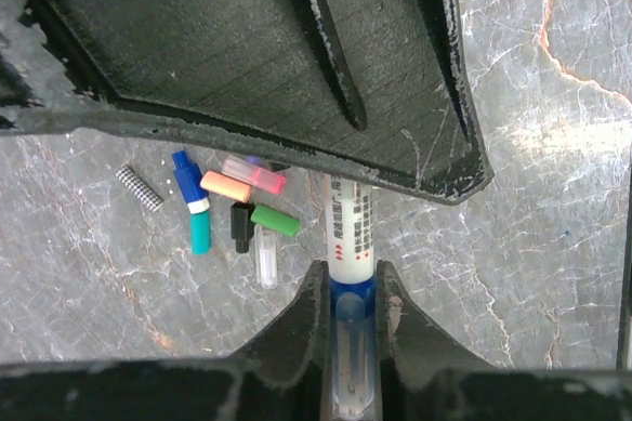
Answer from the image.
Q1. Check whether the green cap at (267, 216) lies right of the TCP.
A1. No.

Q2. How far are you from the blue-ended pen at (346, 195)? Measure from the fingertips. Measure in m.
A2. My estimate: 0.051 meters.

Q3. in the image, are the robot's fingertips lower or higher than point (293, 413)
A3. In the image, the robot's fingertips appear higher than point (293, 413).

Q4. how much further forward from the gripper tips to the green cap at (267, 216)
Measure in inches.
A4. 4.3 inches more.

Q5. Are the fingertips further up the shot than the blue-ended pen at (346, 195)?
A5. No.

